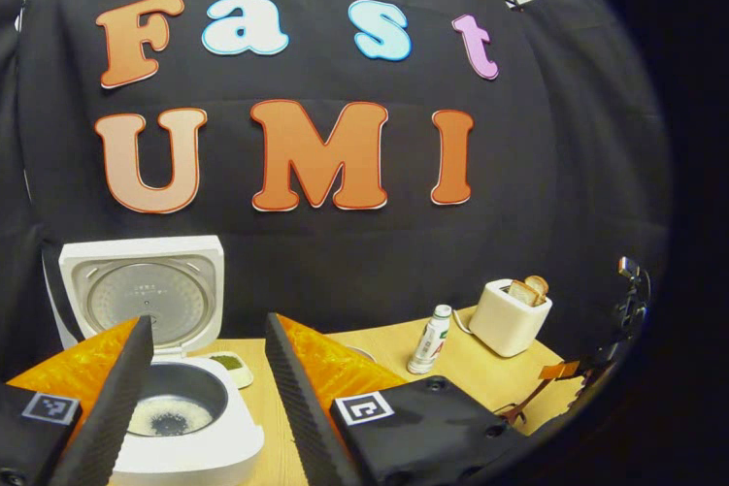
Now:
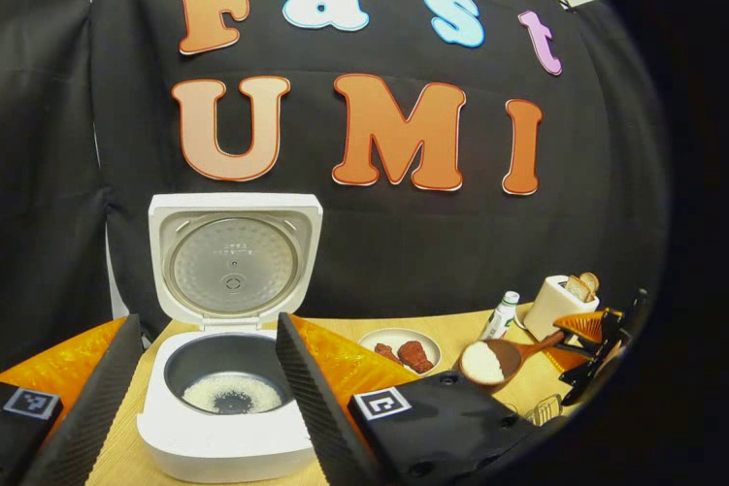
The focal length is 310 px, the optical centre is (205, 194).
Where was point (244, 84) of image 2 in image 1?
[162, 118]
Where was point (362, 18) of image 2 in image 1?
[282, 40]
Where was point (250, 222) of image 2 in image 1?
[156, 266]
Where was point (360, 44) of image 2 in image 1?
[279, 67]
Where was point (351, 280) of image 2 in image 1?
[279, 301]
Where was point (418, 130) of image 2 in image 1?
[338, 152]
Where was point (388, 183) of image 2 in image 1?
[310, 207]
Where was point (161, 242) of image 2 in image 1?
[75, 286]
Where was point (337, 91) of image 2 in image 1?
[254, 119]
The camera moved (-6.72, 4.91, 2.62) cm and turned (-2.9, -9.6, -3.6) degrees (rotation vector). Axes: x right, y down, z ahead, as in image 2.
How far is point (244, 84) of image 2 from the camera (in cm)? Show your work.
Match in image 1: (162, 118)
Lens distortion: too large to triangulate
Depth by eye ~ 77.1 cm
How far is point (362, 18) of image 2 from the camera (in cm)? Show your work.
Match in image 1: (282, 40)
Lens distortion: too large to triangulate
Depth by eye ~ 60.2 cm
